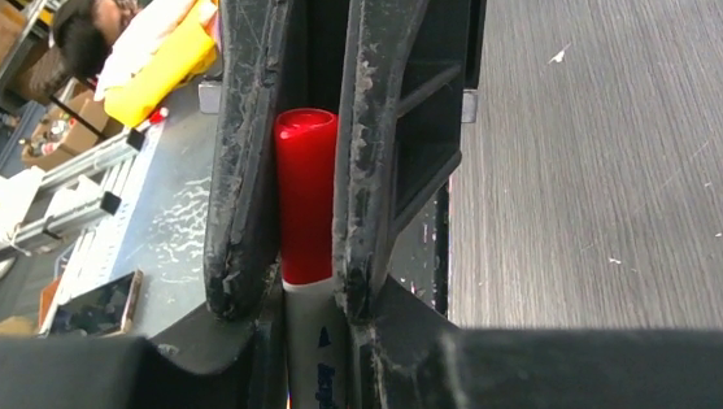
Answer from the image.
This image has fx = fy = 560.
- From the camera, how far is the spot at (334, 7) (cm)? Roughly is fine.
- It's about 11 cm away.
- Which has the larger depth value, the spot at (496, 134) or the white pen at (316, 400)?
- The spot at (496, 134) is further.
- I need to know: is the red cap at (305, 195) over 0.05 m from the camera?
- Yes
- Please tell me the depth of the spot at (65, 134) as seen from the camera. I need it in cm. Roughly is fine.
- Looks like 279 cm.
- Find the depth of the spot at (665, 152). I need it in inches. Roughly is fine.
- The camera is 15 in from the spot at (665, 152).
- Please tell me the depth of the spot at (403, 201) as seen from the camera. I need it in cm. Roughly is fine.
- Estimated at 12 cm.
